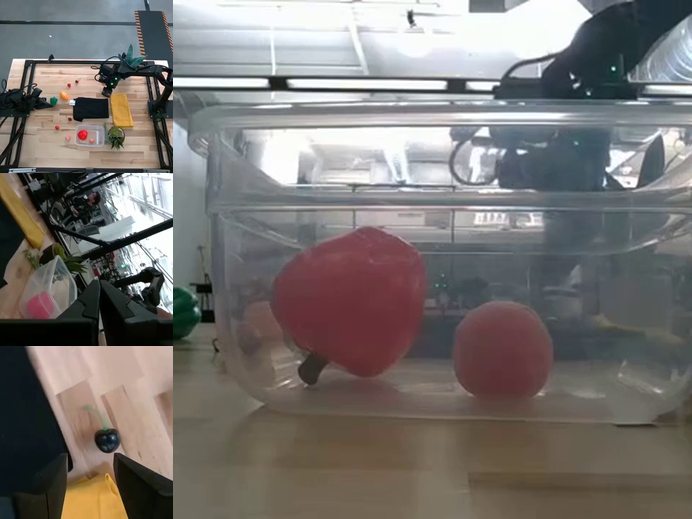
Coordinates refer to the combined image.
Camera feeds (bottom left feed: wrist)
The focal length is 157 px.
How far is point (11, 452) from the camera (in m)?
0.18
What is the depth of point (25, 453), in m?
0.17
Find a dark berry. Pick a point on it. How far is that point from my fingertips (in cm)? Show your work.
Where the fingertips would meet: pixel (92, 459), depth ≈ 10.9 cm
Dark berry: pixel (106, 440), depth ≈ 15.0 cm
Forward = object depth - fingertip depth = 15.0 - 10.9 = 4.1 cm
Right of the fingertips ≈ 1.7 cm
Down from the fingertips ≈ -1.1 cm
Straight-line distance = √(forward² + right² + down²) = √(4.1² + 1.7² + (-1.1)²) = 4.6 cm
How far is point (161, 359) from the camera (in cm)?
14.5
